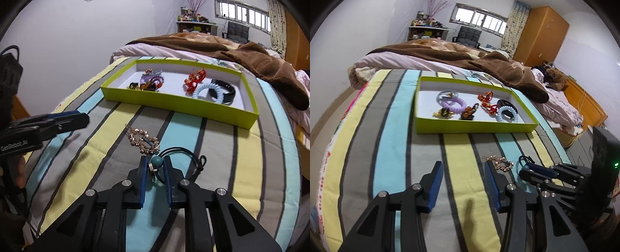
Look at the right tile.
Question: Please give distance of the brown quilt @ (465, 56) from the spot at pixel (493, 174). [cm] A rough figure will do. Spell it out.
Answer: Eighty-two centimetres.

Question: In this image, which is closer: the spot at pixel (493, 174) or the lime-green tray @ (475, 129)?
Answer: The spot at pixel (493, 174).

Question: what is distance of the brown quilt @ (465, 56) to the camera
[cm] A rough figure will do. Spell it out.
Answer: Sixty-nine centimetres.

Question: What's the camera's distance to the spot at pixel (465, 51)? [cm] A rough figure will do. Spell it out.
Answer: Ninety-three centimetres.

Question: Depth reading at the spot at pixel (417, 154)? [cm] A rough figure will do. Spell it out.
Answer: Sixteen centimetres.

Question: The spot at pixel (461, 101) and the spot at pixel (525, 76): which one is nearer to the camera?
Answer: The spot at pixel (461, 101).

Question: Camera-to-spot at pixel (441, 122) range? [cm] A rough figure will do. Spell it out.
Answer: Seventeen centimetres.

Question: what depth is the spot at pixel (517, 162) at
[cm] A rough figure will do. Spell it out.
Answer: Twenty centimetres.

